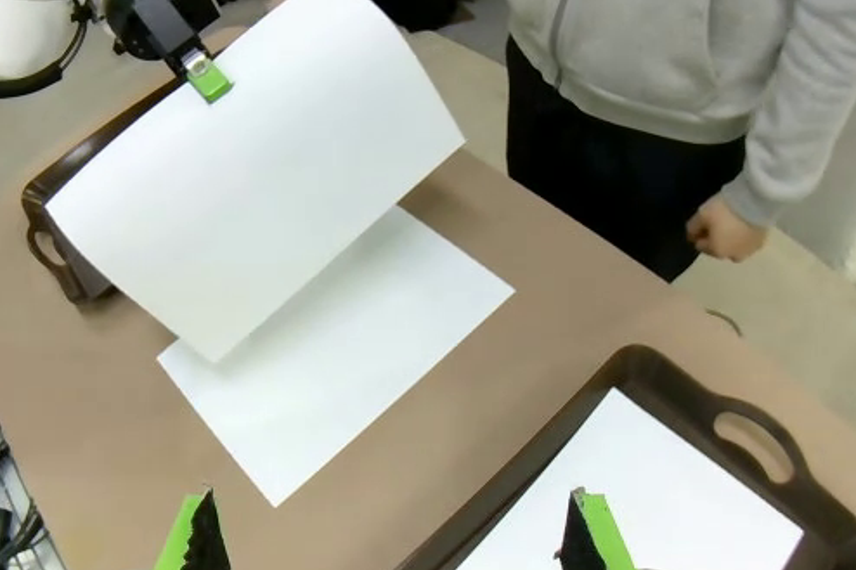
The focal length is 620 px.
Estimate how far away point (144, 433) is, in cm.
56.1
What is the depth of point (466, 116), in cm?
198.6
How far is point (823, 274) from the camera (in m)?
1.485
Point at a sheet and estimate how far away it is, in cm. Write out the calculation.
Position in the image: (401, 297)
Endpoints: (215, 433), (445, 241)
Size in the image = √((445 - 215)² + (433 - 241)²) = 300 px
Real size ≈ 29.1 cm
Depth = focal length × real size / size in the image = 620 × 29.1 / 300 = 60.1 cm
